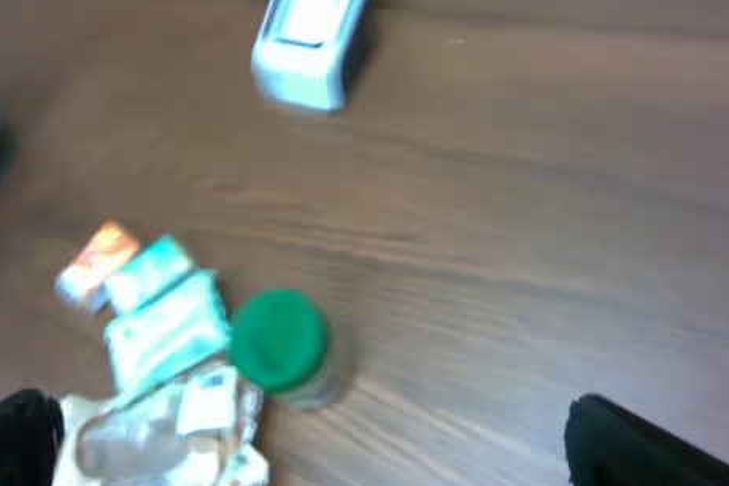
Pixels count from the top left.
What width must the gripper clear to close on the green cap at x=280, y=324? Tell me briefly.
Maybe 6.5 cm.
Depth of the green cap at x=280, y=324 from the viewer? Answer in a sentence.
The green cap at x=280, y=324 sits about 33.6 cm away.
